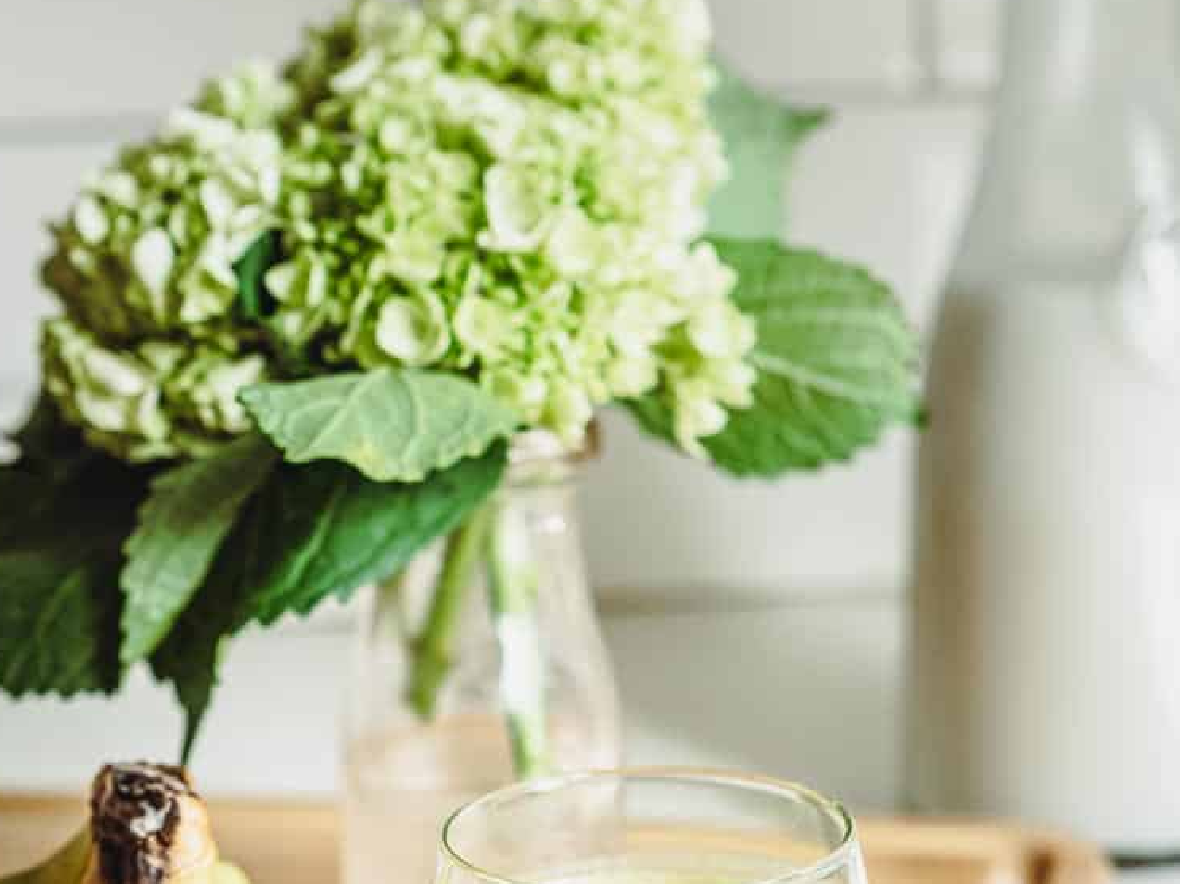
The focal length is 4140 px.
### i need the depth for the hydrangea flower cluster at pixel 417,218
81.0 cm

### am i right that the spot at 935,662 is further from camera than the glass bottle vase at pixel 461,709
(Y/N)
Y

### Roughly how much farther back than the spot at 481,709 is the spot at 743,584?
29.7 cm

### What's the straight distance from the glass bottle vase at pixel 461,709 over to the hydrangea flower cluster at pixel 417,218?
14.3 cm

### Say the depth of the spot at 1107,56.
102.5 cm

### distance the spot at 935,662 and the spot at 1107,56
16.2 cm

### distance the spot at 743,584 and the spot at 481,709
31.1 cm

